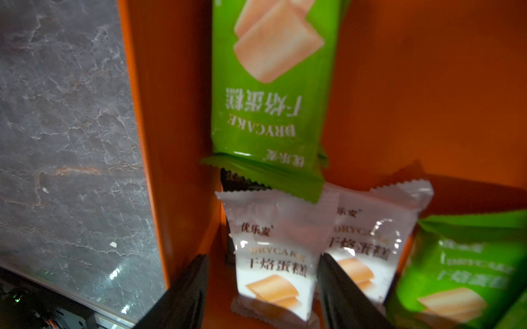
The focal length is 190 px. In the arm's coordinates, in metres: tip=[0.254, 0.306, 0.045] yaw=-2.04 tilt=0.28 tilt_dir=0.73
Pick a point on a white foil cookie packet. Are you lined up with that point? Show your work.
White foil cookie packet: at (280, 227)
Where the gripper would land: (261, 266)
Offset right in the image ≈ 0.009 m
Offset up in the image ≈ 0.022 m
Image right, in the arm's axes = (cos(yaw), sin(yaw)) = (cos(-2.04), sin(-2.04)) = (-0.452, -0.892)
Image up, in the arm's axes = (-sin(yaw), cos(yaw)) = (0.892, -0.452)
Move = offset right × image right + offset up × image up = 0.009 × (-0.452, -0.892) + 0.022 × (0.892, -0.452) = (0.016, -0.018) m
Target = tip + move = (0.254, 0.306) + (0.016, -0.018) = (0.270, 0.288) m
Length of the move = √(0.016² + (-0.018)²) = 0.024 m
Lined up (within 0.02 m)? 0.024 ≥ 0.02, so no
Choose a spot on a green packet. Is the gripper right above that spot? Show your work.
Green packet: at (273, 38)
Where the gripper would land: (261, 266)
Offset right in the image ≈ 0.003 m
Offset up in the image ≈ 0.095 m
Image right, in the arm's axes = (cos(yaw), sin(yaw)) = (cos(-2.04), sin(-2.04)) = (-0.452, -0.892)
Image up, in the arm's axes = (-sin(yaw), cos(yaw)) = (0.892, -0.452)
Move = offset right × image right + offset up × image up = 0.003 × (-0.452, -0.892) + 0.095 × (0.892, -0.452) = (0.083, -0.046) m
Target = tip + move = (0.254, 0.306) + (0.083, -0.046) = (0.337, 0.260) m
Length of the move = √(0.083² + (-0.046)²) = 0.095 m
Lined up (within 0.02 m)? 0.095 ≥ 0.02, so no
